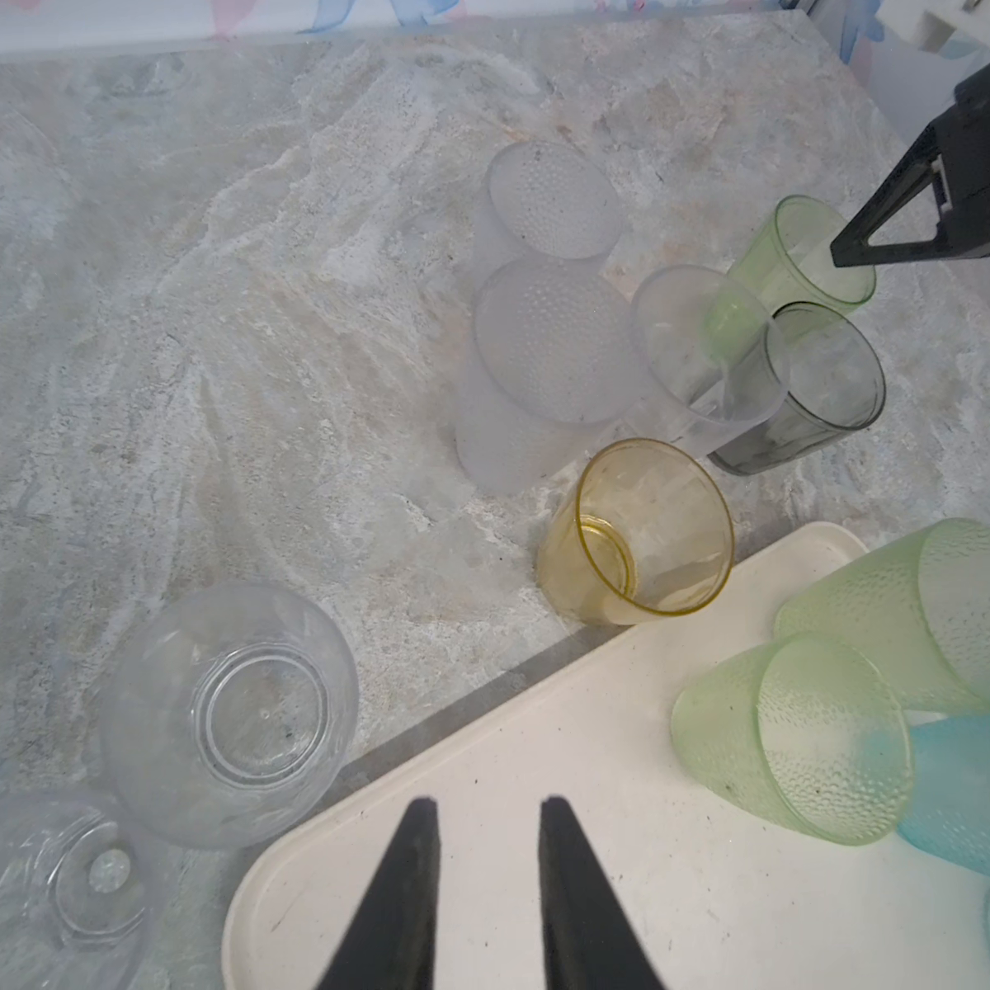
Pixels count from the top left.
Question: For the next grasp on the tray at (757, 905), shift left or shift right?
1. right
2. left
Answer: 1

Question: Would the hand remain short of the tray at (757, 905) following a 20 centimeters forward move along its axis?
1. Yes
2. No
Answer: 2

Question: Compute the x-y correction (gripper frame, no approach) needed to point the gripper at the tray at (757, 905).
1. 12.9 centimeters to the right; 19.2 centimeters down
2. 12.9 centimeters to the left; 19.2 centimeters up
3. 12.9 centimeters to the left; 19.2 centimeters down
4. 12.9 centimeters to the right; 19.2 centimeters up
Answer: 1

